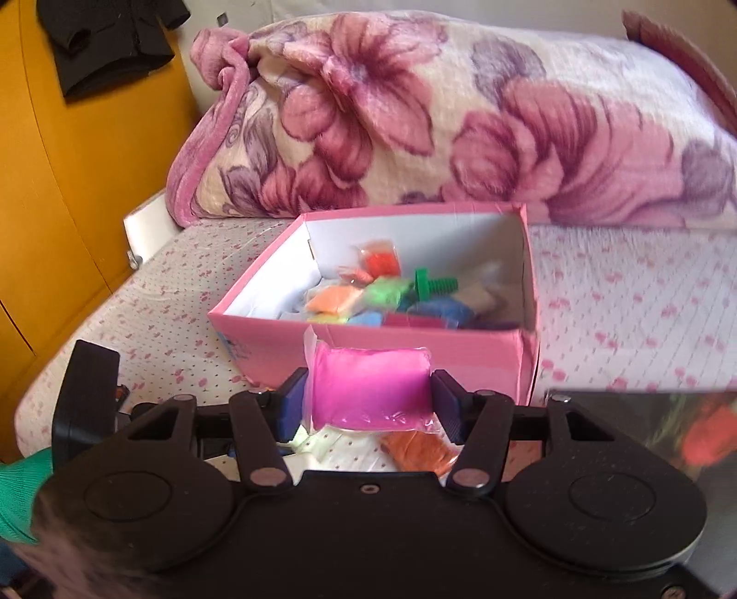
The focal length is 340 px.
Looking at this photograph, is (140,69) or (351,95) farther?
(140,69)

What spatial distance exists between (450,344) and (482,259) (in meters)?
0.205

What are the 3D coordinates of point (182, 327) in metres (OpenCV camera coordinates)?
(-0.291, 0.047, 0.472)

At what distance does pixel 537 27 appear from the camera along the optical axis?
0.743 m

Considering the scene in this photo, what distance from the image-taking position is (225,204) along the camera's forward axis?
0.745 meters

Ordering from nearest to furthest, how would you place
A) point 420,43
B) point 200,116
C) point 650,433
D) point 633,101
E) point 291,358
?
point 650,433 → point 291,358 → point 633,101 → point 420,43 → point 200,116

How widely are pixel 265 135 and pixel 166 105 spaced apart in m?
0.966

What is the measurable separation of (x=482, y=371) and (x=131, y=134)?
4.827 ft

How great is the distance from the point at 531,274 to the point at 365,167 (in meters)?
0.394

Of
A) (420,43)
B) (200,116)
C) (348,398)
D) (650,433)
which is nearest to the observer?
(348,398)

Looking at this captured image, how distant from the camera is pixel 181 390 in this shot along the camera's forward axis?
36.3 cm

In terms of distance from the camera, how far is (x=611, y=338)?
0.289 meters

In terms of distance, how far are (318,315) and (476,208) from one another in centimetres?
20.3

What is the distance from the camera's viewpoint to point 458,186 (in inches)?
19.20

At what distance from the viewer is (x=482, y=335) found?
20.3cm

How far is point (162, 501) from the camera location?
0.044 meters

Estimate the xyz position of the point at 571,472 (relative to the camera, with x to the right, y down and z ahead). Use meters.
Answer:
(0.039, 0.034, 0.052)

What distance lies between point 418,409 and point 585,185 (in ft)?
1.487

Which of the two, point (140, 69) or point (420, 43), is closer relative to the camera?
point (420, 43)

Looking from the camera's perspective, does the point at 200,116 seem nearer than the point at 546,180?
No

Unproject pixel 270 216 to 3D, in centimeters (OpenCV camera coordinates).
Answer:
(-22.6, -18.2, 74.1)

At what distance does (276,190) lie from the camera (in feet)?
2.176

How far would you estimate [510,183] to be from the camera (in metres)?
0.449
